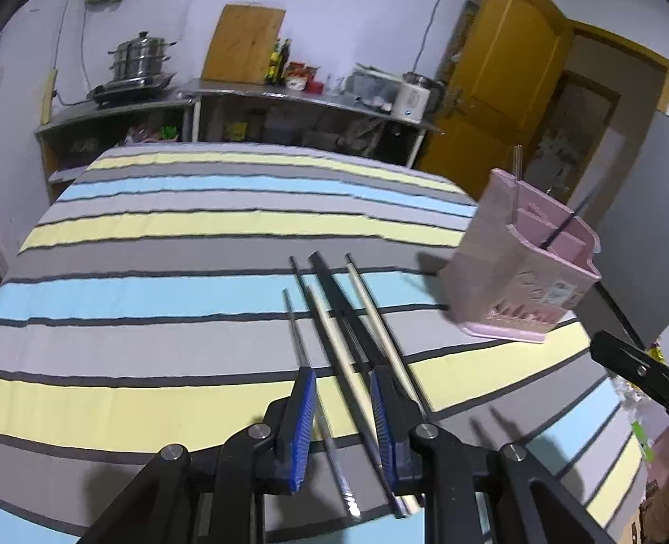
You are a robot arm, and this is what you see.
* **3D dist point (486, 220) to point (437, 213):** 215 millimeters
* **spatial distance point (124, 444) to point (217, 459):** 122 millimeters
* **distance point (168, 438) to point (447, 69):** 1909 millimeters
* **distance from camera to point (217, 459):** 62 millimeters
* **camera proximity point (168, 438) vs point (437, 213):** point (168, 438)
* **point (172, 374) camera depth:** 164 millimeters
